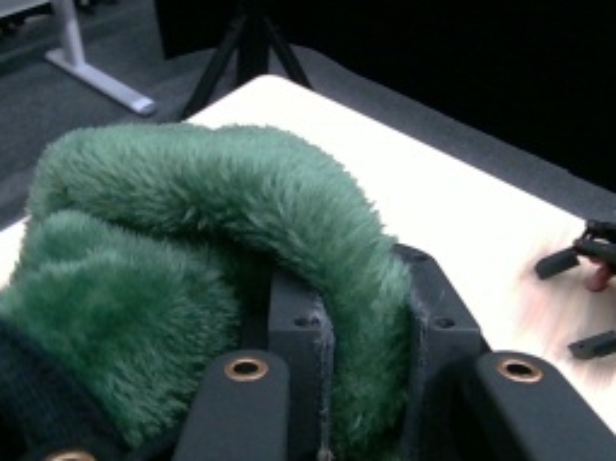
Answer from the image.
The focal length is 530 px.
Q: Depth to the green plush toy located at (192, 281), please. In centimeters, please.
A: 9.3 centimeters
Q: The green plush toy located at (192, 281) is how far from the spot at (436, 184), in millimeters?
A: 551 millimeters
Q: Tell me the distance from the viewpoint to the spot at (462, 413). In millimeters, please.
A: 74 millimeters
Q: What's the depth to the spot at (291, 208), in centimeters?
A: 8.8 centimeters
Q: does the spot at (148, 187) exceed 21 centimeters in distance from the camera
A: No
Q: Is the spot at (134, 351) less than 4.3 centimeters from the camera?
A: No
